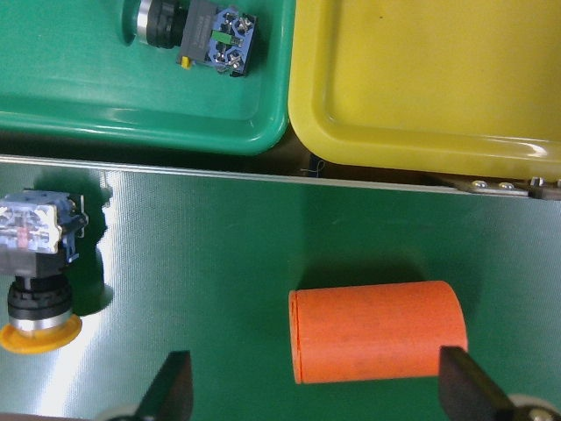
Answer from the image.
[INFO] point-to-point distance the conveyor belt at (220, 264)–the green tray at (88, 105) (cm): 14.2
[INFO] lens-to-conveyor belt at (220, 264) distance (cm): 21.9
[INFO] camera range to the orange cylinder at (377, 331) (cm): 18.9
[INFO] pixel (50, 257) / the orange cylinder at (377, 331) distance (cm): 15.9
